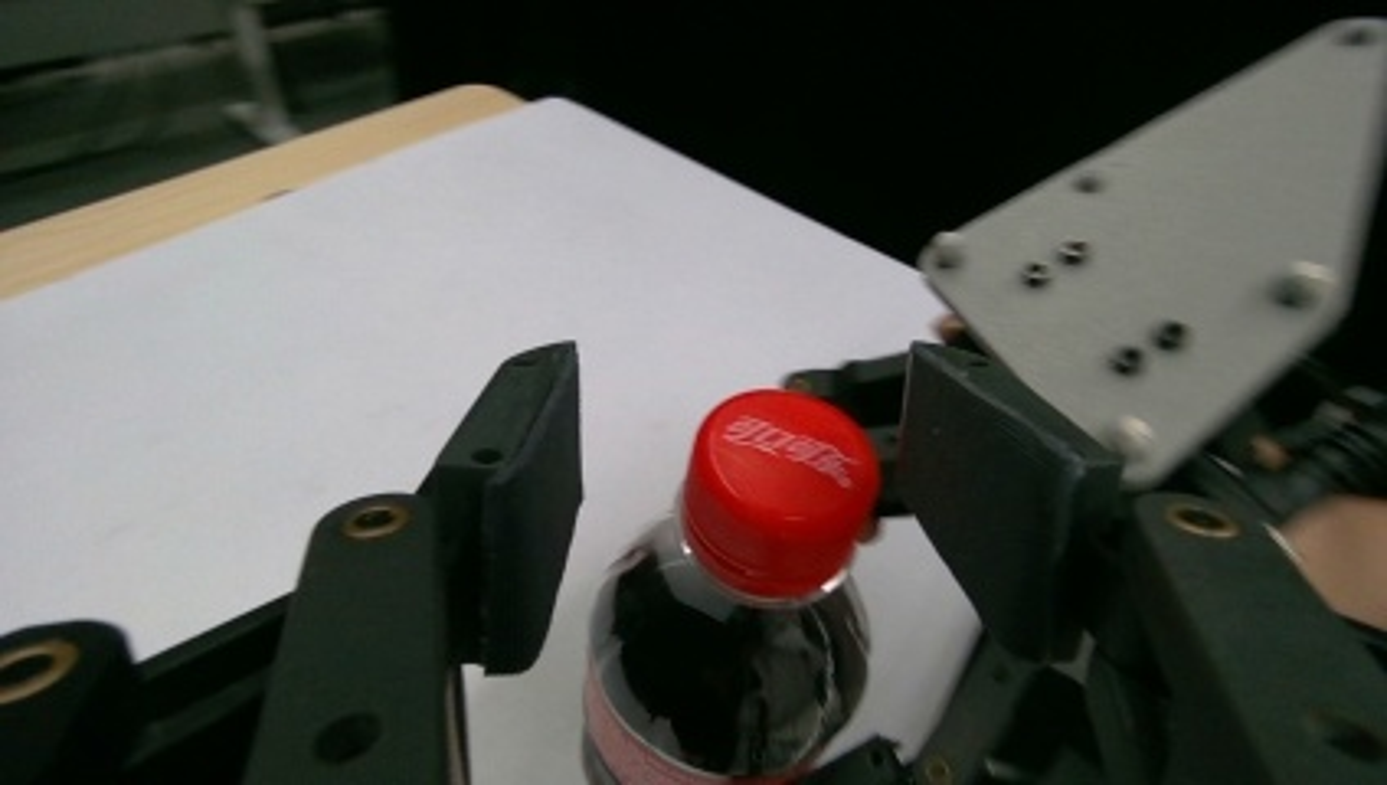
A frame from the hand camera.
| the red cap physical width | 3.1 cm |
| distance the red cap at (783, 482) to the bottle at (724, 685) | 4.8 cm |
